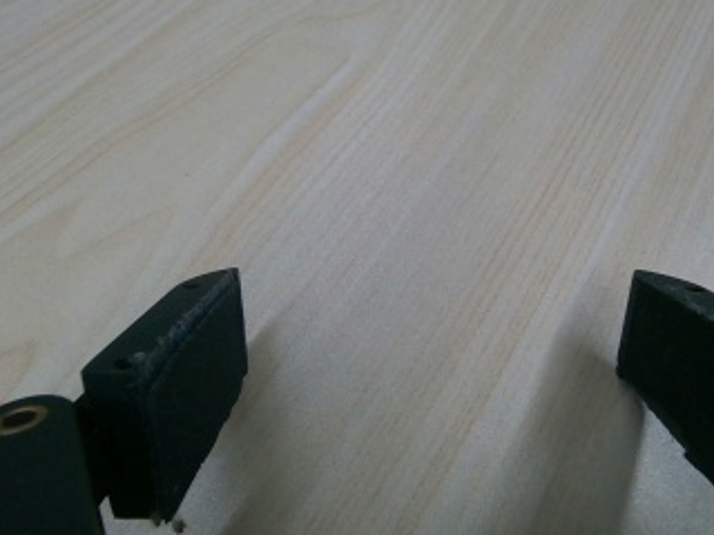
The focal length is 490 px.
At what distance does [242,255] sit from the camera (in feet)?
0.39

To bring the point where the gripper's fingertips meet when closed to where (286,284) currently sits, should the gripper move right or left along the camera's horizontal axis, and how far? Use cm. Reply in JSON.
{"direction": "left", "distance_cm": 3.4}

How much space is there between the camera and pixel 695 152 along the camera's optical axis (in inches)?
5.01

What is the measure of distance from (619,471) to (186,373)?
0.271 ft

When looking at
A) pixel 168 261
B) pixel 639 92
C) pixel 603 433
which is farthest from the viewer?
pixel 639 92

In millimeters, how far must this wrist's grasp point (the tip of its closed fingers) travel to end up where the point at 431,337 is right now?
10

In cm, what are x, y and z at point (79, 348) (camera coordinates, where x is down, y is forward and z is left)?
(1.8, 11.0, 6.1)

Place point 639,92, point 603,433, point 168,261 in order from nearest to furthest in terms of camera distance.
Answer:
point 603,433 → point 168,261 → point 639,92

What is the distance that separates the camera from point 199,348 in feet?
0.24

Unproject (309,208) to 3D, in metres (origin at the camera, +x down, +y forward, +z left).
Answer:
(-0.015, 0.125, 0.012)

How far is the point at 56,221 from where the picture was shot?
12.6cm

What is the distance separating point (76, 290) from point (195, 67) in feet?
0.25

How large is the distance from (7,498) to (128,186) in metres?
0.10

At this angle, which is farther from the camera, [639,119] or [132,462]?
[639,119]

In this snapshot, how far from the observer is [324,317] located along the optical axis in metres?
0.11

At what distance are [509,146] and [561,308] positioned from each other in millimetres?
49

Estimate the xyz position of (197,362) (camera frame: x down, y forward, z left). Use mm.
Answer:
(14, 73, 23)

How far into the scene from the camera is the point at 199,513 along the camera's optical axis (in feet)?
0.30

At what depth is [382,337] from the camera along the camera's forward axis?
0.11 metres

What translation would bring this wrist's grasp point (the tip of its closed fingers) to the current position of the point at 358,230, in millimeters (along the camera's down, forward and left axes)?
(-17, 8, 17)

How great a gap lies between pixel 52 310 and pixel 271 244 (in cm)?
5.1

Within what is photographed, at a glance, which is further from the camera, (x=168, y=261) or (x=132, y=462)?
(x=168, y=261)

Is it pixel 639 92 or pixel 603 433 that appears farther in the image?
pixel 639 92

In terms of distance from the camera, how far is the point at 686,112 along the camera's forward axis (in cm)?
13.5

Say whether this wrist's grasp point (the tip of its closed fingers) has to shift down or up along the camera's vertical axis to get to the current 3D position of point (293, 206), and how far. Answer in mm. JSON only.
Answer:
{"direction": "up", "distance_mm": 23}

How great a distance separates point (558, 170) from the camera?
126mm
